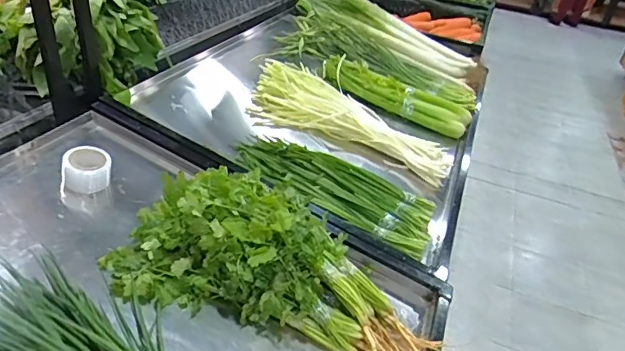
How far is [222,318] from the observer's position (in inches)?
25.15

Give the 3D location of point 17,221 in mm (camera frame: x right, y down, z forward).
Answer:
(-404, 62, 645)

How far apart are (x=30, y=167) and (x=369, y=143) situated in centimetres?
65.9

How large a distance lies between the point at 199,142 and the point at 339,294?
43.0cm

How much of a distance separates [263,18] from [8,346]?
1.19m

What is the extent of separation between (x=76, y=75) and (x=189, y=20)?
15.66 inches

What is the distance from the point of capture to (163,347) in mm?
558

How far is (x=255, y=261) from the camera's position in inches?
24.61

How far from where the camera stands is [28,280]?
22.89 inches

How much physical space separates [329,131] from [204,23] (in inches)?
19.43

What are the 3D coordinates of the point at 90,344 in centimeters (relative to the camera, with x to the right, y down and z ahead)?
(-24.4, 18.5, 51.7)

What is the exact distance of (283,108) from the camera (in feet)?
3.45

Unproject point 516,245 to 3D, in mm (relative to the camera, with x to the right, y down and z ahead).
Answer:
(948, 327, 2195)

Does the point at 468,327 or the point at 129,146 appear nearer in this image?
the point at 129,146

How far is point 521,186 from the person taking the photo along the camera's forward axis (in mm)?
2509

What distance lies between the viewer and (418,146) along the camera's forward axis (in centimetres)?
106.5

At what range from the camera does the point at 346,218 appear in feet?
2.78

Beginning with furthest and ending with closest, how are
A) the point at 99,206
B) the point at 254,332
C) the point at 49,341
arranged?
the point at 99,206 → the point at 254,332 → the point at 49,341

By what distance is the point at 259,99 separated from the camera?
1052 millimetres

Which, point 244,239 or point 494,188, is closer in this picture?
point 244,239

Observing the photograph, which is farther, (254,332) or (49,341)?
(254,332)

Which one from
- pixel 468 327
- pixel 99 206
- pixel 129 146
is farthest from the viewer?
pixel 468 327

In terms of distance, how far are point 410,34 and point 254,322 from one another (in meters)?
1.24
